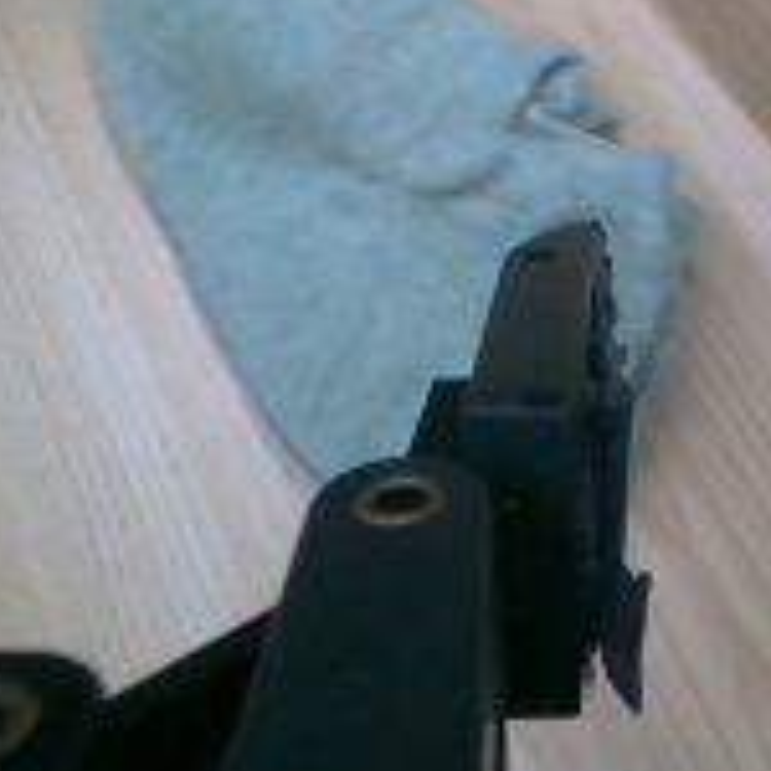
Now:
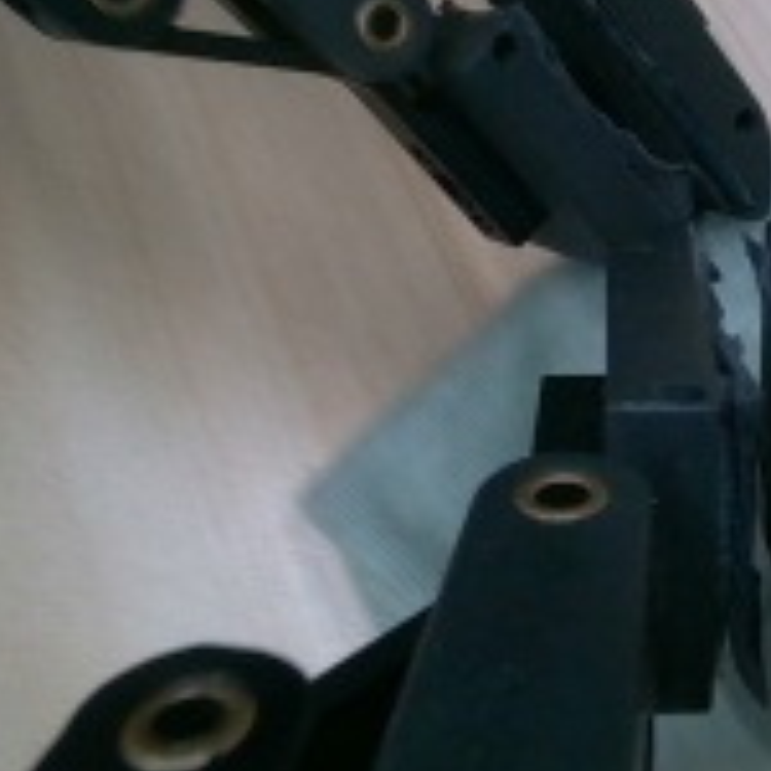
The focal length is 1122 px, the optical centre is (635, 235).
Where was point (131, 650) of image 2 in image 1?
out of view
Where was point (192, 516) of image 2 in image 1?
out of view
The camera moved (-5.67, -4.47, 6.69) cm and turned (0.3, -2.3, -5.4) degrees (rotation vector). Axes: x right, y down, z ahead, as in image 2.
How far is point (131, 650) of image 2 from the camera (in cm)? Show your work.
Match in image 1: out of view, so can't triangulate
Estimated depth ≈ 15.1 cm
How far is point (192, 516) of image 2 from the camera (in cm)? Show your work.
Match in image 1: out of view, so can't triangulate
Estimated depth ≈ 15.8 cm
